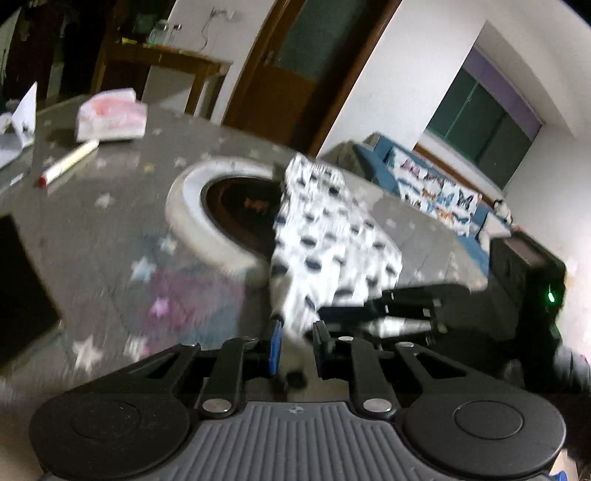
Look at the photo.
[INFO] the surface at <218, 265> distance to camera: 268 millimeters
[INFO] the surface at <77, 296> distance to camera: 167 millimeters
[INFO] depth at the surface at <469, 219>: 2368 millimeters
[INFO] the surface at <411, 230> camera depth: 606 millimeters
